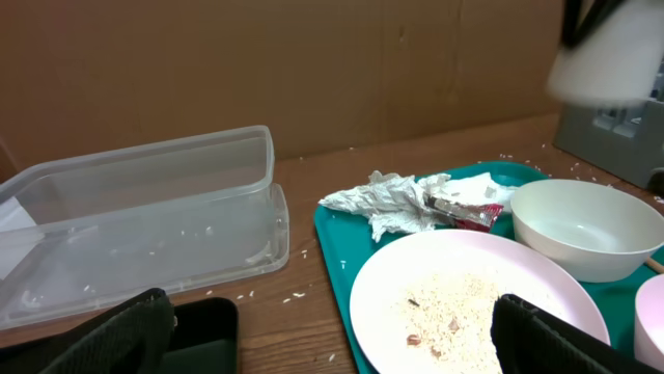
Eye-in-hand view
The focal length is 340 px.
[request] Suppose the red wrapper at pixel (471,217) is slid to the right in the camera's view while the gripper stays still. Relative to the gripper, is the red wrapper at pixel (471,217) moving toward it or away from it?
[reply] away from it
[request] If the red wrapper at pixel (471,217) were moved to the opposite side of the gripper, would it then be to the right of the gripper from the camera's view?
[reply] no
